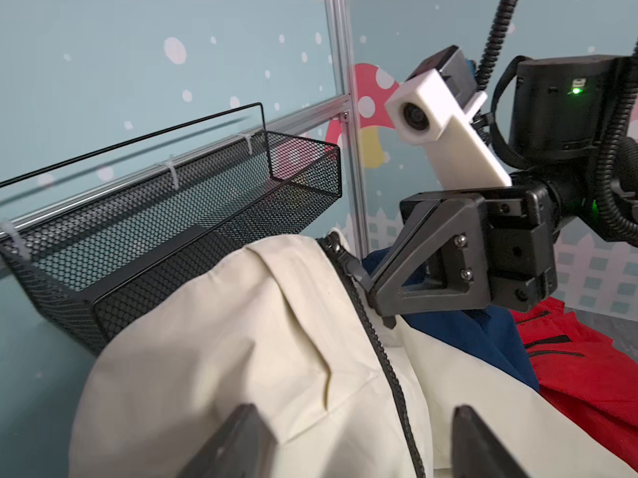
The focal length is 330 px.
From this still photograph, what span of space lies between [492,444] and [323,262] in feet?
0.34

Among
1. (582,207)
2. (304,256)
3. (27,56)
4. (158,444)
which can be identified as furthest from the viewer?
(27,56)

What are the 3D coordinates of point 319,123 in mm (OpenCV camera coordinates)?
(5, -243, 737)

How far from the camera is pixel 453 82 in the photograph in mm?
180

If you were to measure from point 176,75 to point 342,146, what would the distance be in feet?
1.48

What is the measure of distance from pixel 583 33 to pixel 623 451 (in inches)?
23.73

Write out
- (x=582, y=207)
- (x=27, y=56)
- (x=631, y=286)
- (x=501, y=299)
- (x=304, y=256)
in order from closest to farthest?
1. (x=304, y=256)
2. (x=501, y=299)
3. (x=582, y=207)
4. (x=27, y=56)
5. (x=631, y=286)

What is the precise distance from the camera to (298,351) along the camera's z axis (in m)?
0.13

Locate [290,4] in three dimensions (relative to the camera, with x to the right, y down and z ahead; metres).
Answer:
(-0.051, -0.420, 0.633)

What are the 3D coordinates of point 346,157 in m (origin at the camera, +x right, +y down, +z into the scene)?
(0.078, -0.202, 0.858)

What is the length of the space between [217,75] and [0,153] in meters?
0.29

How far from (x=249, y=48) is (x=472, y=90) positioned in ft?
1.61

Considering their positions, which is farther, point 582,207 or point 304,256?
point 582,207

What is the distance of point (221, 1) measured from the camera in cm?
52.0

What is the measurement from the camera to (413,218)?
21.0 cm

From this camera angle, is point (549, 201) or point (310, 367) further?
point (549, 201)

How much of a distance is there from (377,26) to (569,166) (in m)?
0.61

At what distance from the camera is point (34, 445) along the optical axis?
15.71 inches

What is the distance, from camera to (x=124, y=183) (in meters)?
0.40

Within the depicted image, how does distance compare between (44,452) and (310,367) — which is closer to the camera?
(310,367)

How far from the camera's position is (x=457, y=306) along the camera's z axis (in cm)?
19.0

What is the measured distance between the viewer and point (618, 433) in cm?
39.7

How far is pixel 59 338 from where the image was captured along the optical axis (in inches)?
16.06
